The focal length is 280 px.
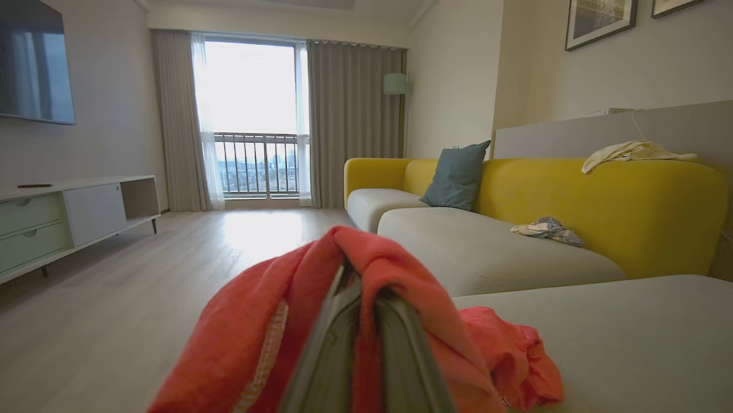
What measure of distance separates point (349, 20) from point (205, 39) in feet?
5.466

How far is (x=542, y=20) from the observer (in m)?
1.927

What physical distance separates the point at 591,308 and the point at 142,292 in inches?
68.39

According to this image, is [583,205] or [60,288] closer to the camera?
[583,205]

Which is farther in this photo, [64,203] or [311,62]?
[311,62]

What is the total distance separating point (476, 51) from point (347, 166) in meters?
1.505

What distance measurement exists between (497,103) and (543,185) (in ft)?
3.511

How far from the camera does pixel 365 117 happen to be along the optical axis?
3658 millimetres

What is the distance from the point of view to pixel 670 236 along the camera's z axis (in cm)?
81.1

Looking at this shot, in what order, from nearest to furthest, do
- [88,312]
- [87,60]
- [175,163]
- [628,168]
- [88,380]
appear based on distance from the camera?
[88,380] < [628,168] < [88,312] < [87,60] < [175,163]

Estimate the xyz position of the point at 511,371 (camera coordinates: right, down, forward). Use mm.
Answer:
(144, 163, 278)

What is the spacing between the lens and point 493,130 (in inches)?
81.57

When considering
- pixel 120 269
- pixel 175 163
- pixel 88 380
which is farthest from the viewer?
pixel 175 163

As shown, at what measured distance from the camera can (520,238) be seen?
1038mm

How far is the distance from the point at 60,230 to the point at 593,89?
2.960m

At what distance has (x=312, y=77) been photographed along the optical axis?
3433mm

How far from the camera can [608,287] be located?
673mm

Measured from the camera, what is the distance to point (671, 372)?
37.5cm

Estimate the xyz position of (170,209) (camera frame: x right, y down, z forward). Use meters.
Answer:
(-2.241, 0.036, 3.236)

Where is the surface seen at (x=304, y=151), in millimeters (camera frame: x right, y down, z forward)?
(-787, -698, 3645)

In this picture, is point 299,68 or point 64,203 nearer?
point 64,203

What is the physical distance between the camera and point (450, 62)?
2.645 m

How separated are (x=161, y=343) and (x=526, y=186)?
1.609 m
